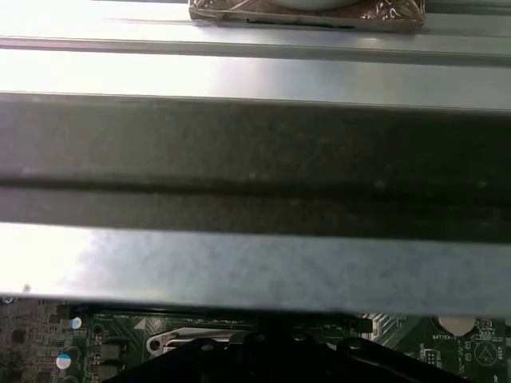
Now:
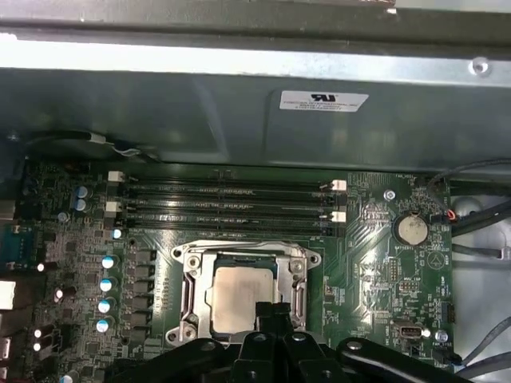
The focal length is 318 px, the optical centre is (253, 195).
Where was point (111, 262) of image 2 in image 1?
[68, 360]
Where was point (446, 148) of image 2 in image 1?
out of view
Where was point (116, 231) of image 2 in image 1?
[76, 320]
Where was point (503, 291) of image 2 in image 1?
out of view
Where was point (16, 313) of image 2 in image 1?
out of view
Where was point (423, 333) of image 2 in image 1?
out of view
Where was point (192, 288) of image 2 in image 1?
out of view
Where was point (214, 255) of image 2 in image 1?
hidden
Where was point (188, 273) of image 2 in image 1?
hidden
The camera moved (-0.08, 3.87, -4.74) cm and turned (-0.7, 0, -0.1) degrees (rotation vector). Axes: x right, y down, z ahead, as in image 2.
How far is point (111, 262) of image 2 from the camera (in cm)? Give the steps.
Match in image 1: (68, 360)
Lens distortion: small
Corrected for the turn = (68, 360) rotated by (0.7, 0, 0.1) degrees = (69, 355)
Parallax in y = 355 - 262 = 93 px
Pixels from centre = 355 - 195 = 160 px
Depth = (focal length * move down - pixels from centre * move ahead) / parallax = (318 * 3.87 - 160 * (-4.74)) / 93 = (1230.66 - (-758.4)) / 93 = 1989.06 / 93 = 21.4 cm
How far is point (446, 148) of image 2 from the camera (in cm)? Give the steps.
Match in image 1: out of view, so can't triangulate
Estimated depth: about 16.7 cm
